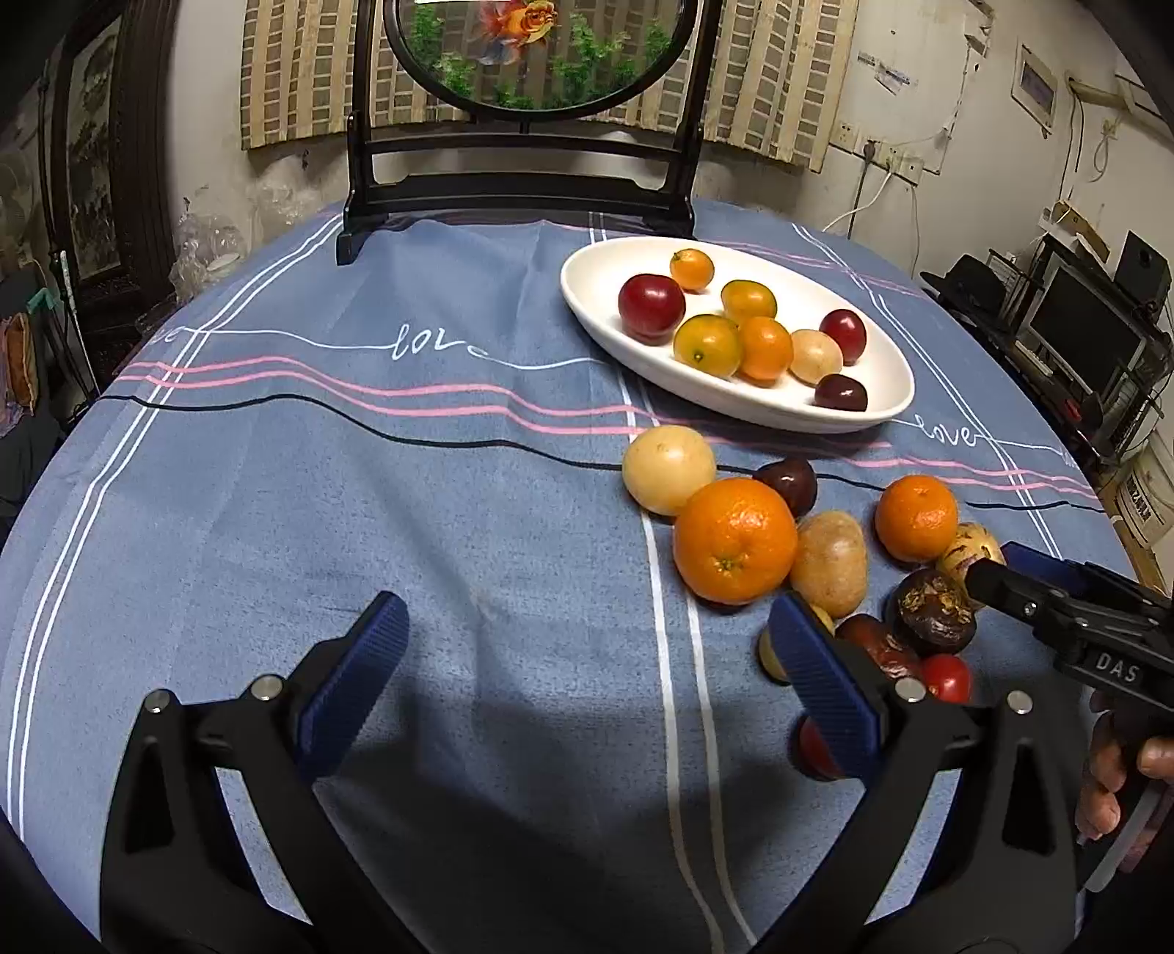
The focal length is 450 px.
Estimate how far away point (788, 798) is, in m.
0.108
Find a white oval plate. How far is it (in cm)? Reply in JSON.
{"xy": [593, 276], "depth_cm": 30.4}
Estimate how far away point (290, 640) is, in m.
0.123
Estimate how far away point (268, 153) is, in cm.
75.8
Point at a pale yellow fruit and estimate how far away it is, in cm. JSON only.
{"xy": [670, 461], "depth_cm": 17.3}
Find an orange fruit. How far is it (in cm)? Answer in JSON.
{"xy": [735, 541], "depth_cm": 14.0}
